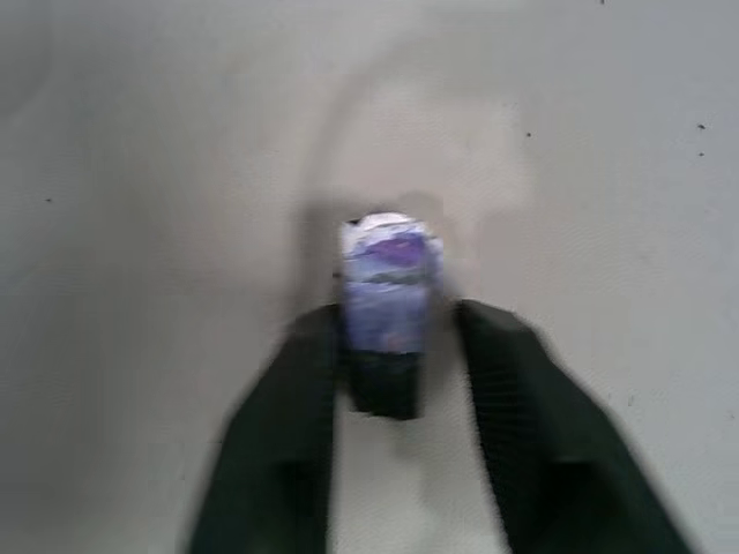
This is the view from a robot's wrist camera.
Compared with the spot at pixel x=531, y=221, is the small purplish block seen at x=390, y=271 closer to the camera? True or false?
True
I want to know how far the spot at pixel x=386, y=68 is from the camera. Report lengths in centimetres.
11.9 cm
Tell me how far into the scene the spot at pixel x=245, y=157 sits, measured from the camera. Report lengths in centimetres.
12.2 cm
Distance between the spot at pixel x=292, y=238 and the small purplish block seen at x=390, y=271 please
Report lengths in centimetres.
4.1 cm
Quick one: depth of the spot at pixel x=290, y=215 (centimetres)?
12.0 cm
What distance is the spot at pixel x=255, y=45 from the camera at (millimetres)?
122 mm
